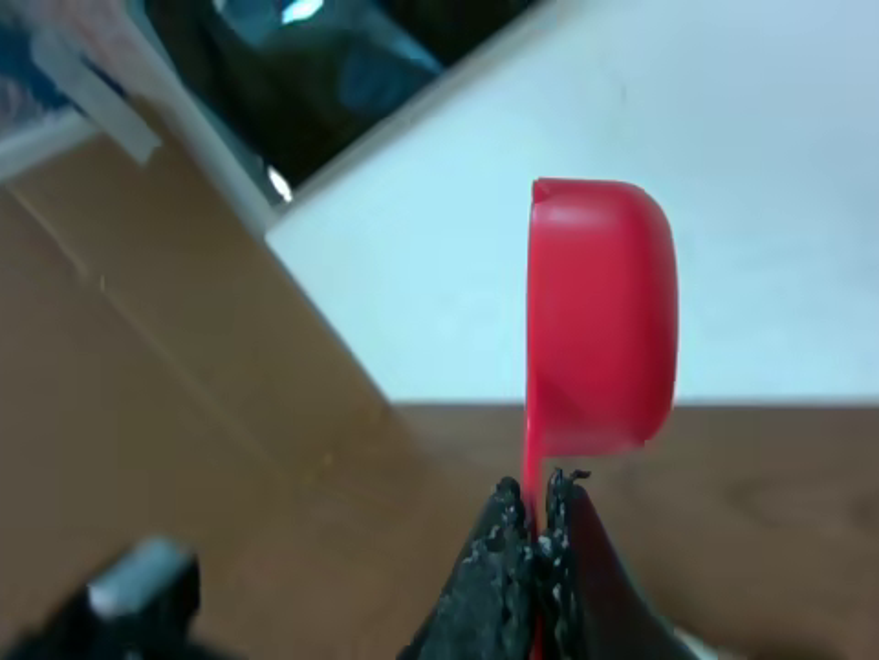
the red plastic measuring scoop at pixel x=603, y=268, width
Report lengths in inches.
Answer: 1 inch
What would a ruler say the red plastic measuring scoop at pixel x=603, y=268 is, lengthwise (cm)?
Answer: 5 centimeters
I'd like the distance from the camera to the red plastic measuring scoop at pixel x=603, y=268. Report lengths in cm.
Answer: 9 centimeters
